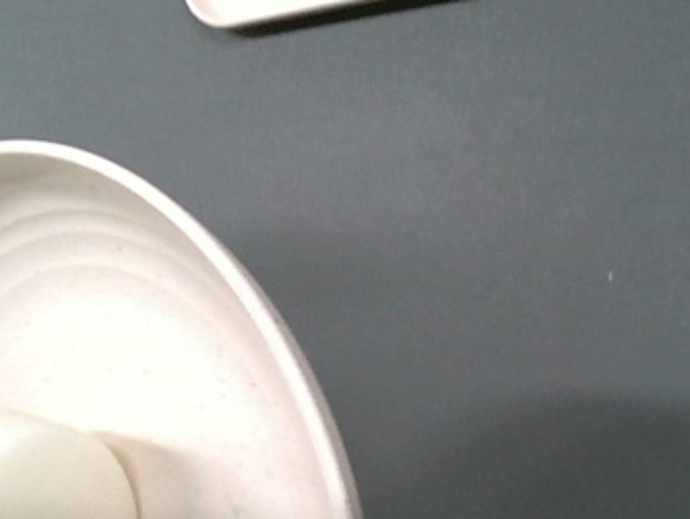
Question: distance from camera to the spot at pixel 288,185?
Answer: approx. 41.1cm

Question: What's the additional depth of the spot at pixel 391,151 compared with the spot at pixel 674,253?
Answer: approx. 6.6cm

Question: How far does the camera sit from the spot at pixel 655,17?
Answer: approx. 33.2cm

Question: whats closer to the camera the spot at pixel 643,106 or the spot at pixel 155,509
Answer: the spot at pixel 155,509

Question: what depth is the spot at pixel 531,408 at
Answer: approx. 33.9cm

